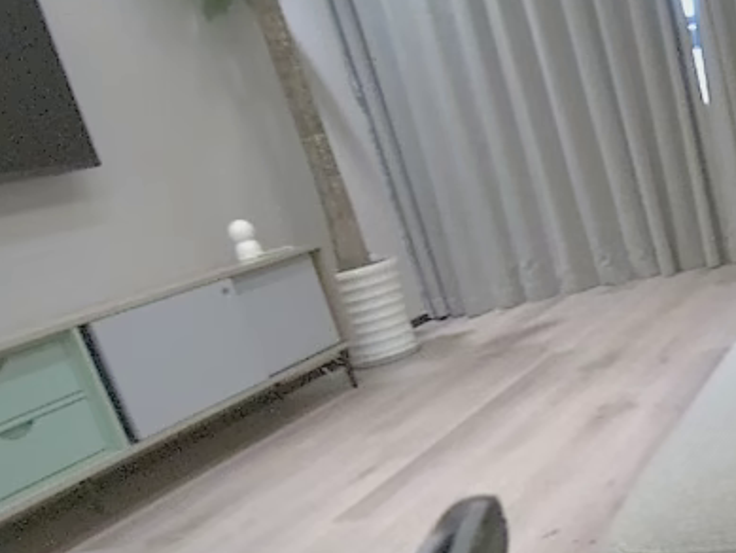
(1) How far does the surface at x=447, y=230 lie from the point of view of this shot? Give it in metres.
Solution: Depth: 4.29 m.
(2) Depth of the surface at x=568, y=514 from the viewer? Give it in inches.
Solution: About 63 in from the camera.
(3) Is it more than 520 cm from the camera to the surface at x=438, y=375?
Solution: No.
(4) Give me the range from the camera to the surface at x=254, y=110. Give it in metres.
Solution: 3.83 m, roughly.
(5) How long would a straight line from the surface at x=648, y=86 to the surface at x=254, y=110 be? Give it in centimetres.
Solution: Best guess: 146 cm.
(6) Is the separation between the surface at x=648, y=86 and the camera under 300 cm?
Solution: No.
